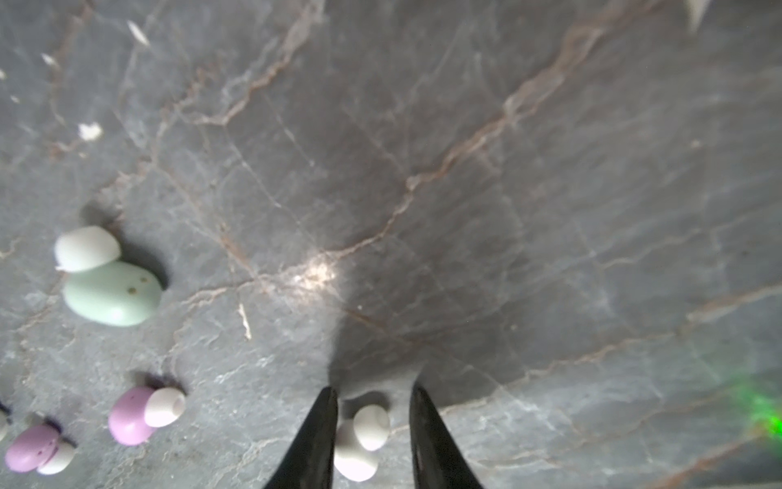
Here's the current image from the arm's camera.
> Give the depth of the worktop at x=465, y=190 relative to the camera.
About 6.2 centimetres
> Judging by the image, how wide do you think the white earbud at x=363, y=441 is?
About 1.3 centimetres
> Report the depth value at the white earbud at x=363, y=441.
About 9.4 centimetres
